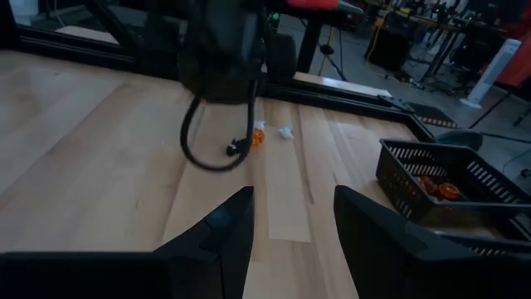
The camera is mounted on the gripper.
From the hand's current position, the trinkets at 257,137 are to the left.
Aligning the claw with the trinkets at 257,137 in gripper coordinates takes 27 millimetres left and 58 millimetres down.
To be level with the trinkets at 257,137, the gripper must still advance 256 millimetres.
